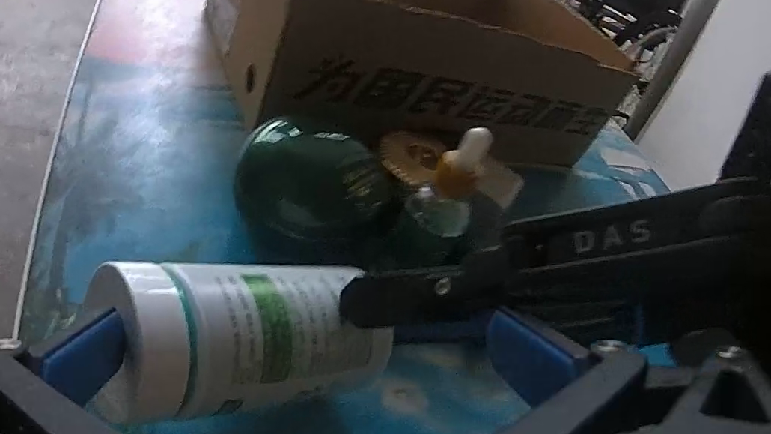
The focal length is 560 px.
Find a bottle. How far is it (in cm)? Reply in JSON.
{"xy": [434, 218], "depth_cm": 26.7}
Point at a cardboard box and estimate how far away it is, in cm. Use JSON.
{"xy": [367, 28], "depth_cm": 31.8}
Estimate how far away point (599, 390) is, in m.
0.076
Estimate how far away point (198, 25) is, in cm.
47.5
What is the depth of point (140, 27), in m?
0.445
